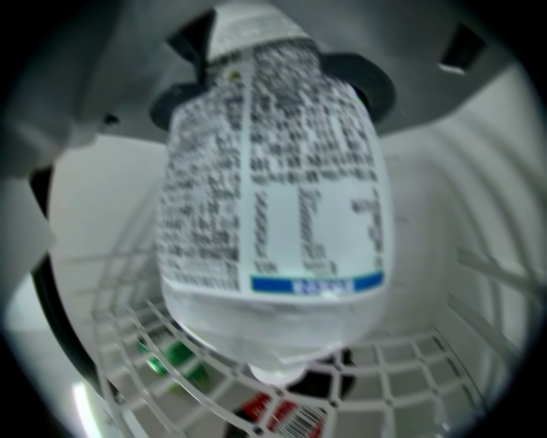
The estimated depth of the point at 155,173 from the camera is 166 mm.
